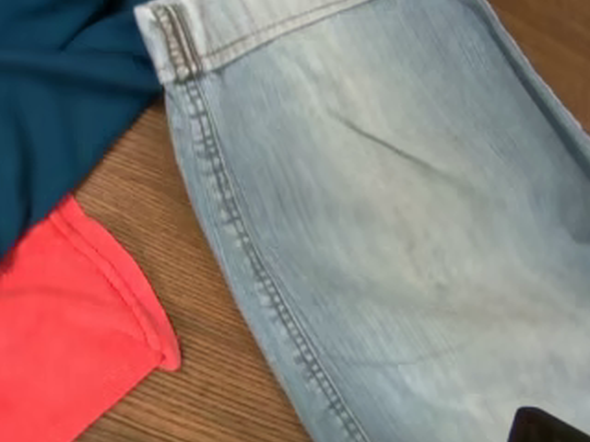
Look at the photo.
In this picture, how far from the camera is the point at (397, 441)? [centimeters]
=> 29.6 centimeters
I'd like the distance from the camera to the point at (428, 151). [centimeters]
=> 32.7 centimeters
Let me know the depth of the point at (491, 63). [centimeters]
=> 35.1 centimeters
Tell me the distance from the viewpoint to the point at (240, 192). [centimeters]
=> 28.3 centimeters
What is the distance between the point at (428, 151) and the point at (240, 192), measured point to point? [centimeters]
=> 10.7 centimeters
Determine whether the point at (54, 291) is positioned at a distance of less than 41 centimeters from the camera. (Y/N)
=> Y
